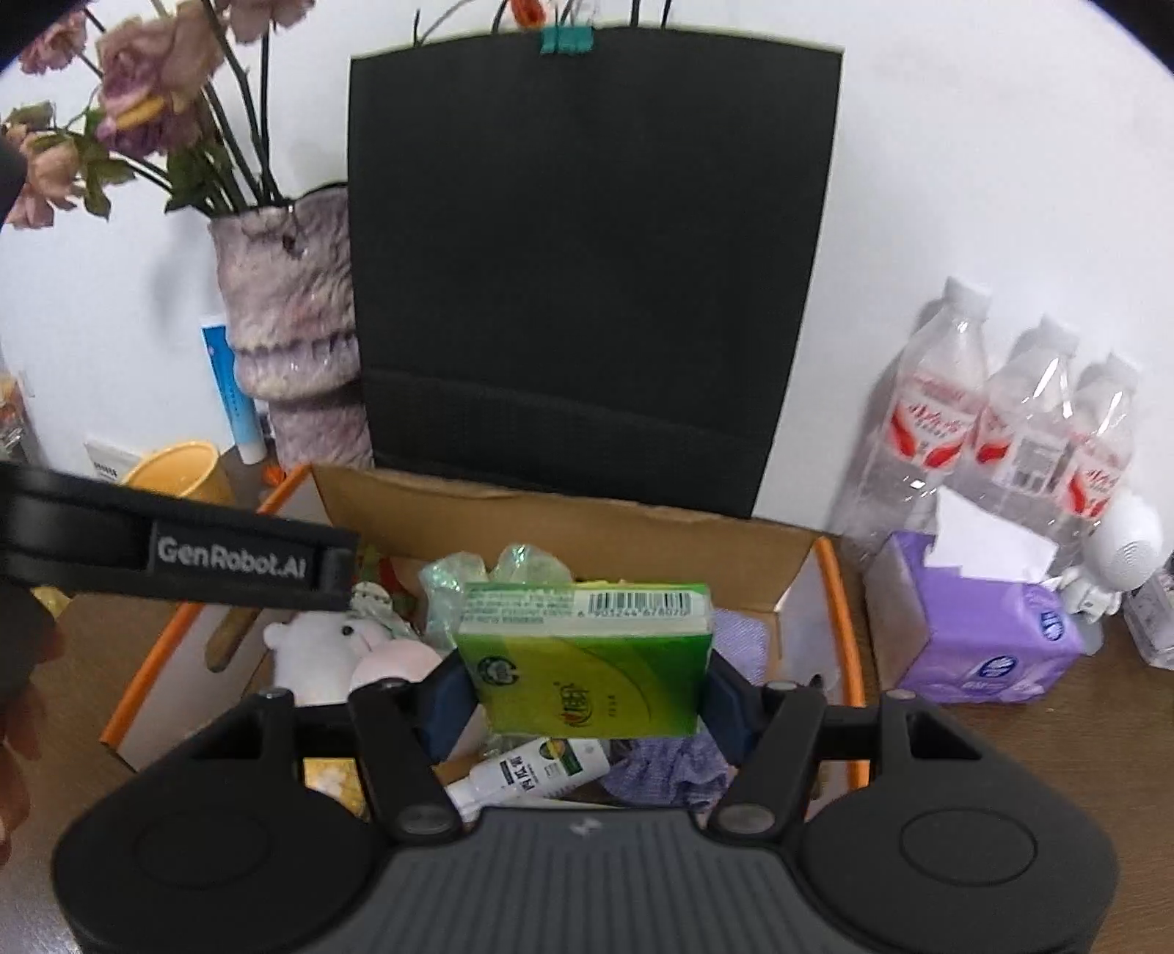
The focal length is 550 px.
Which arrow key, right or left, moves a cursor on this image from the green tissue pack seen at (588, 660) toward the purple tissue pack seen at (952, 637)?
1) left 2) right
2
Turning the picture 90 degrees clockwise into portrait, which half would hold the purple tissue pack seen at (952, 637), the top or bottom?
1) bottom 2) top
1
